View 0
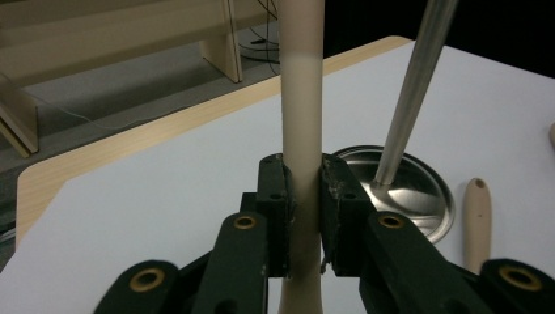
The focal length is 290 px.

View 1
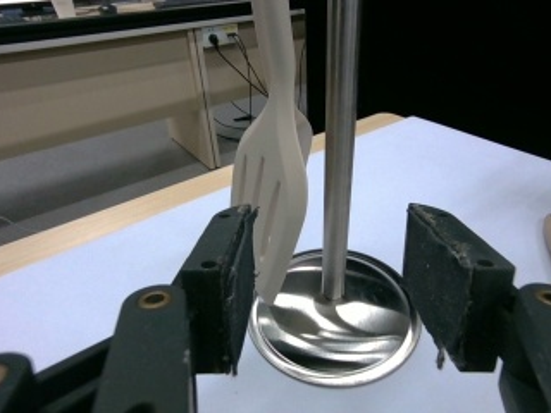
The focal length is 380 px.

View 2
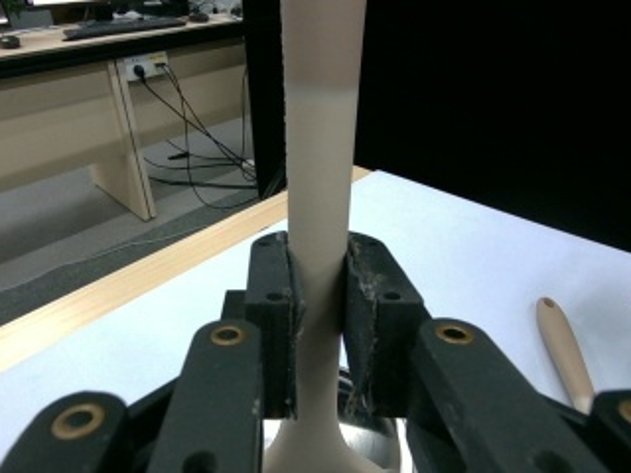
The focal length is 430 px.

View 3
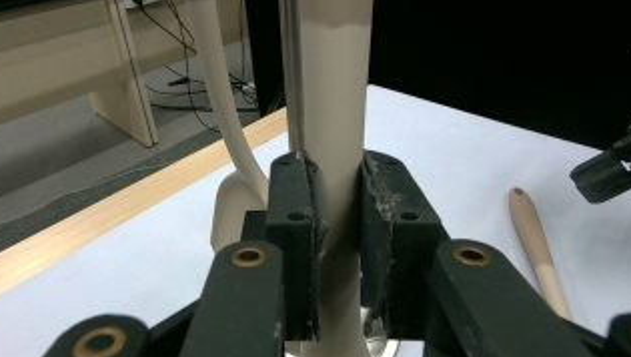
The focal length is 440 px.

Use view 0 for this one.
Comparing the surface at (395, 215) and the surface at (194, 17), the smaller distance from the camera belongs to the surface at (395, 215).
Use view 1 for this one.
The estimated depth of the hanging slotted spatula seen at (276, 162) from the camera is 183 millimetres.
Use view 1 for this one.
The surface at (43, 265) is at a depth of 398 millimetres.
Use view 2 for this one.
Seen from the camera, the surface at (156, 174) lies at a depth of 2049 millimetres.
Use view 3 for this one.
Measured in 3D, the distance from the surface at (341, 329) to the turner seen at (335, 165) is 48 millimetres.
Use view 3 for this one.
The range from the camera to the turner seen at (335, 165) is 96 millimetres.
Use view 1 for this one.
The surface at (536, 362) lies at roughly 54 millimetres from the camera.
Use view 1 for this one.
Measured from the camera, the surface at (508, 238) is 391 millimetres away.
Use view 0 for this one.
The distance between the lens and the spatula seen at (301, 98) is 88 millimetres.
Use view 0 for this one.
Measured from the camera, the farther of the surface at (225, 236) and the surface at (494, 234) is the surface at (494, 234).
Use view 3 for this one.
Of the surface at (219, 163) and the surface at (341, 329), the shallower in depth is the surface at (341, 329).
